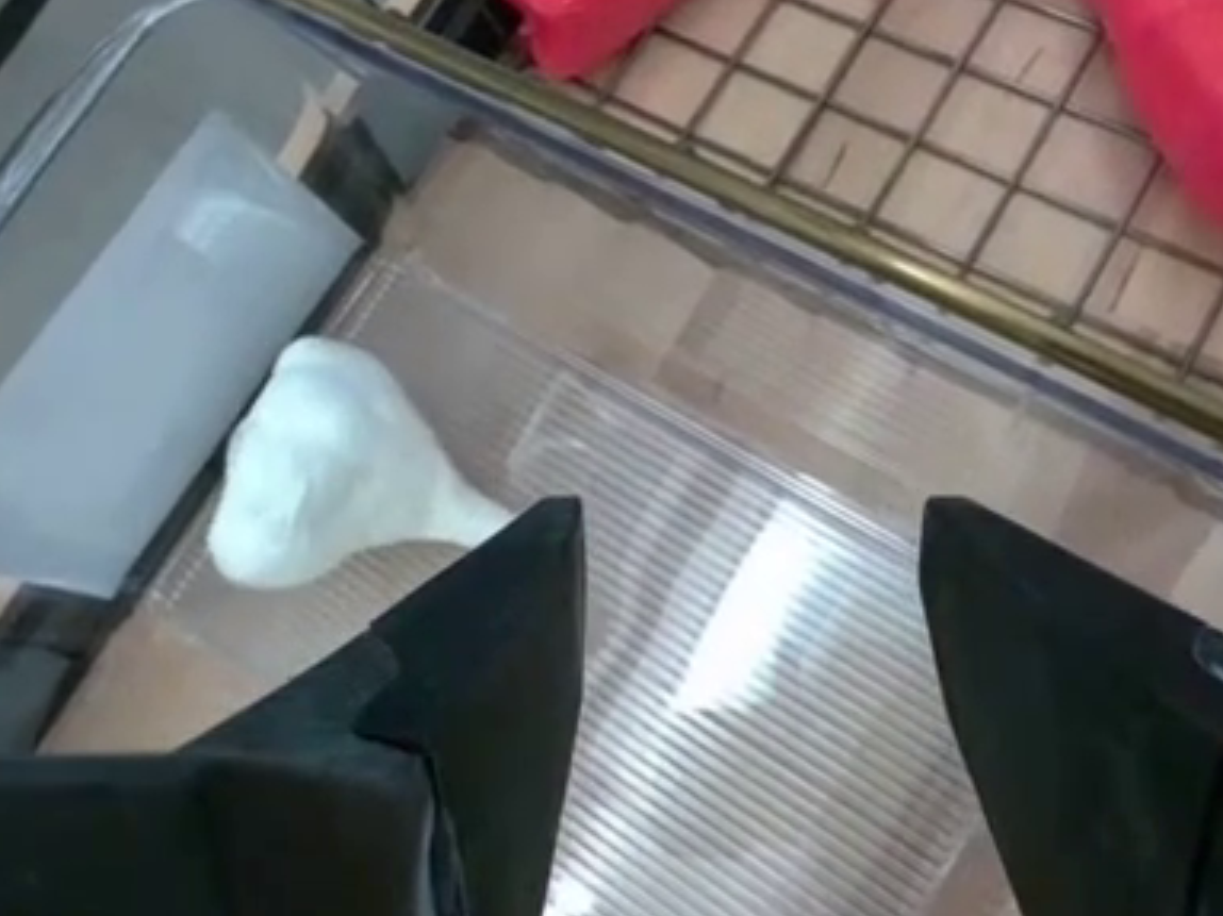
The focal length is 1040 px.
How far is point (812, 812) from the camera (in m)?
0.235
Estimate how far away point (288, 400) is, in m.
0.232
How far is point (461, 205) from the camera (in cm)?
30.0
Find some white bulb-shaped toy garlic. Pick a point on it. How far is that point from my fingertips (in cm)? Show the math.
Where the fingertips would meet: at (754, 551), depth ≈ 11.0 cm
White bulb-shaped toy garlic: at (346, 486), depth ≈ 23.5 cm
Forward = object depth − fingertip depth = 23.5 − 11.0 = 12.5 cm
Right of the fingertips ≈ -8.1 cm
Down from the fingertips ≈ 0.7 cm
Straight-line distance = √(forward² + right² + down²) = √(12.5² + (-8.1)² + 0.7²) = 14.9 cm
